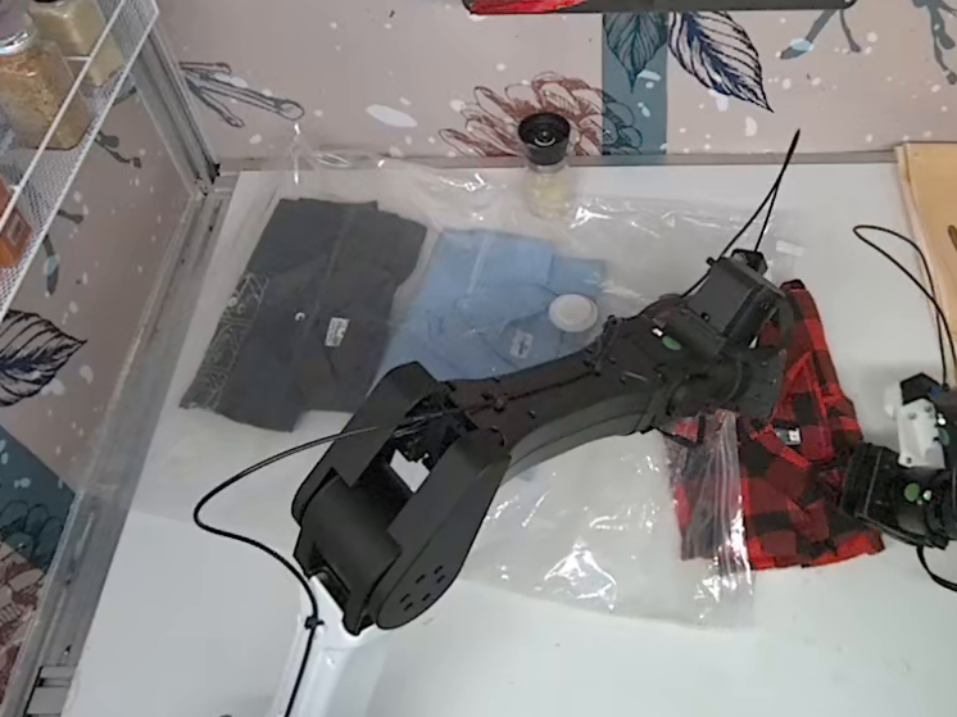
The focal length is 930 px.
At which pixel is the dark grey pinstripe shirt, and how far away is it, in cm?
(305, 323), 103.2 cm
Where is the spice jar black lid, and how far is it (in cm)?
(66, 17), 82.1 cm
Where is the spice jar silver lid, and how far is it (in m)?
(36, 100), 0.775 m
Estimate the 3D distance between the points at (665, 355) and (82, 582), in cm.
64.2
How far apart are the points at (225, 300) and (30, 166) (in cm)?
36.8
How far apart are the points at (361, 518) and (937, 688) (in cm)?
57.6
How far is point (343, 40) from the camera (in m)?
1.17
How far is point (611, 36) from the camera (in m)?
1.16
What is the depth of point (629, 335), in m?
0.70
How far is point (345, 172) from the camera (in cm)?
113.4
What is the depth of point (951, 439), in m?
0.76
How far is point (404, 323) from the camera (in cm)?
104.5
